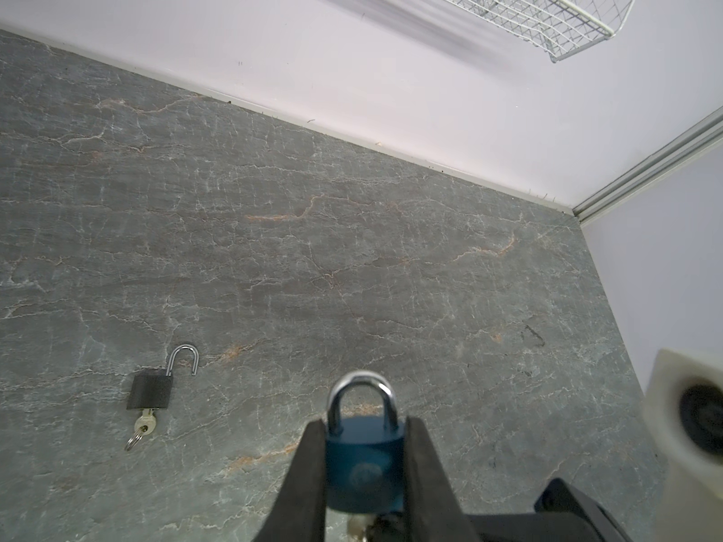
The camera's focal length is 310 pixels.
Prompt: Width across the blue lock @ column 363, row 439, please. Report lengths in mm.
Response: It measures about 21mm.

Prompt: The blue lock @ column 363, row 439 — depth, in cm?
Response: It's 8.1cm away.

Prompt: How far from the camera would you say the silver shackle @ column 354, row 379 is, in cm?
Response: Roughly 8.9cm from the viewpoint.

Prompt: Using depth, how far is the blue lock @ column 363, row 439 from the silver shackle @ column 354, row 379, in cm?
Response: roughly 1.5cm

